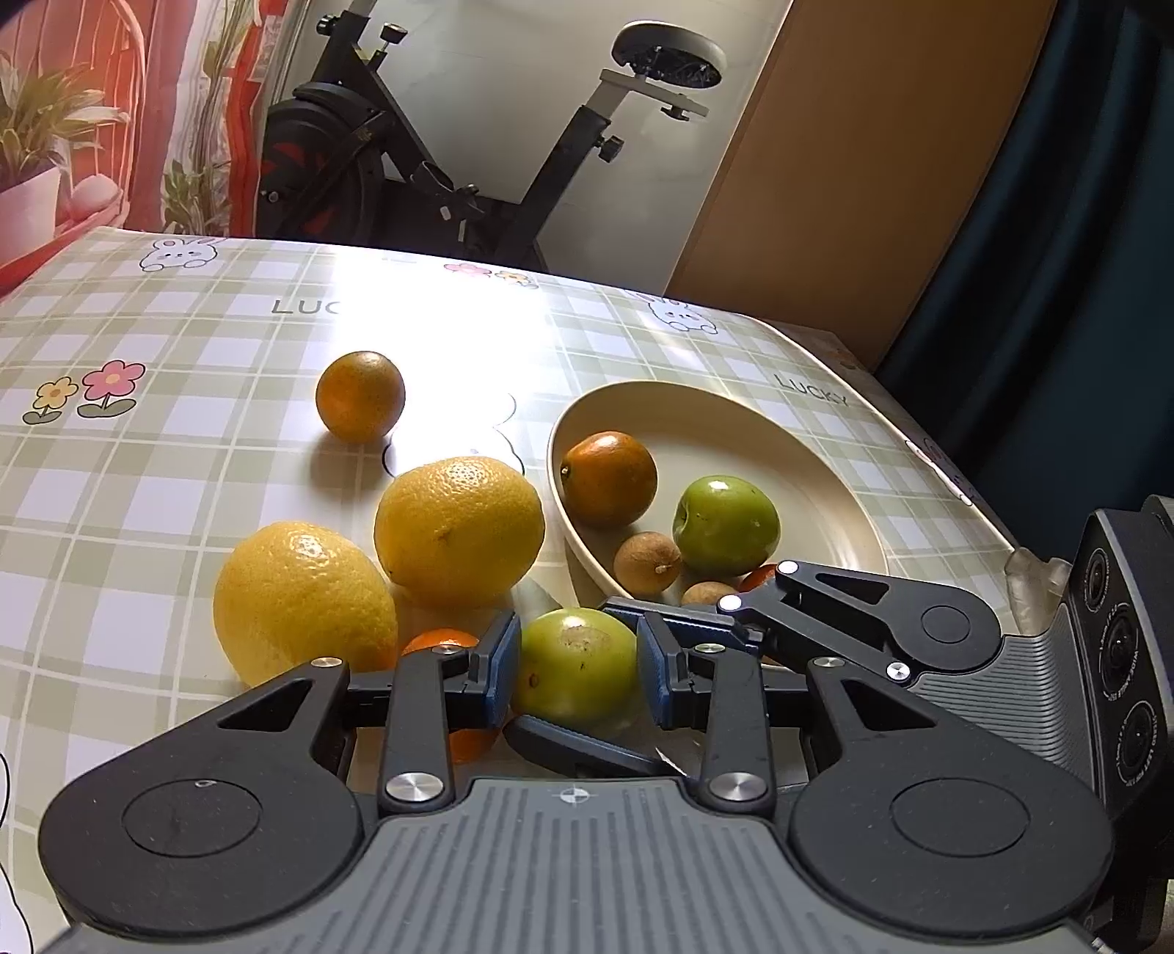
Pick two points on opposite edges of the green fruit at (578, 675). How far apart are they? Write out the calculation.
Actual size ≈ 3.5 cm
Opposite edges: (574, 727), (584, 608)
Size in pixels = √((584 − 574)² + (727 − 608)²) = 119 px
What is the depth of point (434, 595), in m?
0.176
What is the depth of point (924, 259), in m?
0.560
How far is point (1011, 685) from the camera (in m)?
0.117
